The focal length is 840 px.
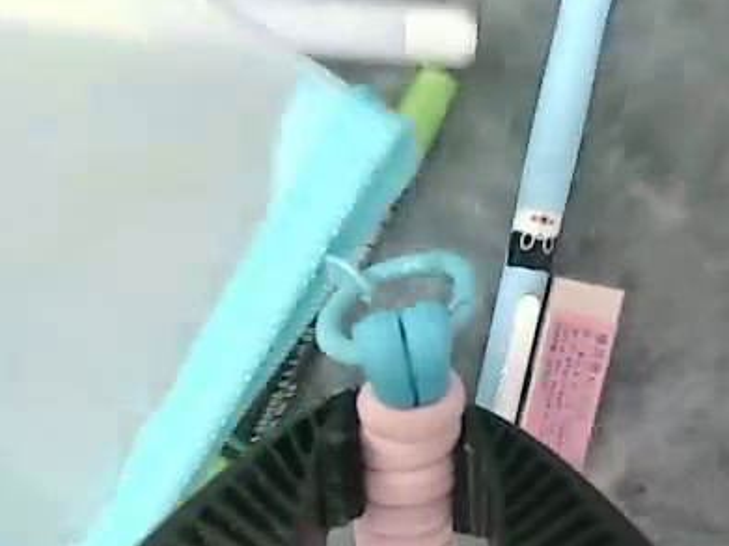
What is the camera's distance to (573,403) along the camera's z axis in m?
0.189

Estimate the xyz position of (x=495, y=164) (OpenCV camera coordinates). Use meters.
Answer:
(0.030, -0.025, 0.191)

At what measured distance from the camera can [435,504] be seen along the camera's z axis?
0.131 metres

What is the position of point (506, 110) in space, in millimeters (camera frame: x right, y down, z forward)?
(32, -37, 189)

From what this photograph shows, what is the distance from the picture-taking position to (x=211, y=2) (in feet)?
0.614

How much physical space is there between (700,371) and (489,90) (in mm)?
82

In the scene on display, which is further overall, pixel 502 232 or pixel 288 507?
pixel 502 232

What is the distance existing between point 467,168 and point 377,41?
0.112 ft

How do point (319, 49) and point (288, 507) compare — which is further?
point (319, 49)

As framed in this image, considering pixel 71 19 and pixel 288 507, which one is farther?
pixel 71 19

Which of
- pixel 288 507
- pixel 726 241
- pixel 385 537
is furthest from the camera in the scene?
pixel 726 241

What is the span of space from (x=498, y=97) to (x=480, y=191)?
0.070 feet

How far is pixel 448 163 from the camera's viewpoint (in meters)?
0.192

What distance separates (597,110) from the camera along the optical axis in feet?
0.610

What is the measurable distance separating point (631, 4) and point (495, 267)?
0.215 feet

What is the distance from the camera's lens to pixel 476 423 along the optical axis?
128 mm

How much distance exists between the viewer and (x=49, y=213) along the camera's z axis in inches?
7.58

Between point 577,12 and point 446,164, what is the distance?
44mm

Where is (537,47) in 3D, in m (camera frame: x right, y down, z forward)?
(0.039, -0.050, 0.186)

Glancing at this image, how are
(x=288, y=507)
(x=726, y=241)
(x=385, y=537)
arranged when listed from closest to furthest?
1. (x=288, y=507)
2. (x=385, y=537)
3. (x=726, y=241)

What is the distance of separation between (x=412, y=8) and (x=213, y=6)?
43mm

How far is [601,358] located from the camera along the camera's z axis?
0.185m

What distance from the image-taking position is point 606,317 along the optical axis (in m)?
0.185
